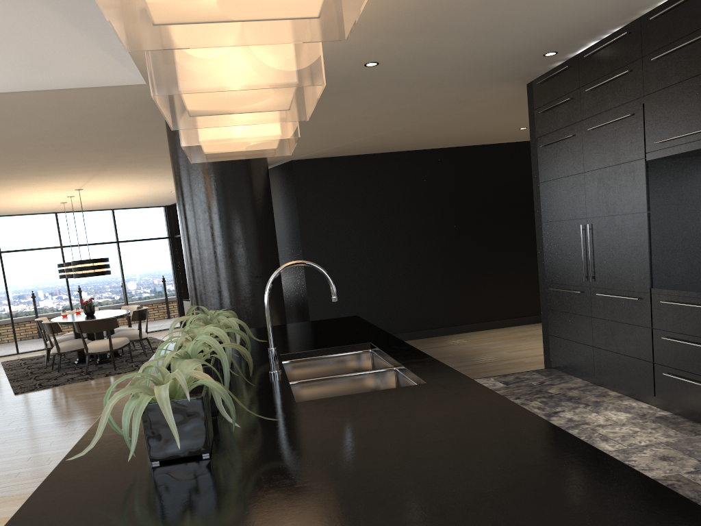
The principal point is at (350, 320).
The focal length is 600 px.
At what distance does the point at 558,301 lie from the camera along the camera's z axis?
5173mm

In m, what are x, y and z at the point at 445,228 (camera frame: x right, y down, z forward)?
(1.39, -1.36, 8.87)

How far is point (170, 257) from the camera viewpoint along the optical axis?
1350cm

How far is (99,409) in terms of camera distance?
666 centimetres

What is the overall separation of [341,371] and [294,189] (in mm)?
6068

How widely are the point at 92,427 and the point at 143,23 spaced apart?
1128 millimetres

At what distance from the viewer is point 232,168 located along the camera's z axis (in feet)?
15.1

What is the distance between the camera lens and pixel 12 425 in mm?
6335

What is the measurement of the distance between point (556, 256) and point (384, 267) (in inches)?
153

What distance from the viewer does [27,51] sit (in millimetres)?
3956

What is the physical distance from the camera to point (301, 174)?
8424 millimetres

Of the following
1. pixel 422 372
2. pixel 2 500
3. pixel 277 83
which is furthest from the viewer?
pixel 2 500

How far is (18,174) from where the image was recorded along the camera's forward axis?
7.21 m

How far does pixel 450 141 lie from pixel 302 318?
323 cm

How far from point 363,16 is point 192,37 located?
2100mm

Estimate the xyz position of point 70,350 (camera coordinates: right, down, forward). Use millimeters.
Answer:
(-4287, 450, 9265)

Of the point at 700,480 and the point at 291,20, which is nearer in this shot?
the point at 291,20

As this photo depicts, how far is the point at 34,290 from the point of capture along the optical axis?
12.2 metres

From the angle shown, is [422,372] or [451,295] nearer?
[422,372]

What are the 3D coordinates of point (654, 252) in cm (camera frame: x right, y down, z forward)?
(198, -45, 394)

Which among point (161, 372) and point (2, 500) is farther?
point (2, 500)

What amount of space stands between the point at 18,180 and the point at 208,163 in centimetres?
451

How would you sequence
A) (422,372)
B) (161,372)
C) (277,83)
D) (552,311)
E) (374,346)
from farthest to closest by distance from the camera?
(552,311) → (374,346) → (422,372) → (277,83) → (161,372)
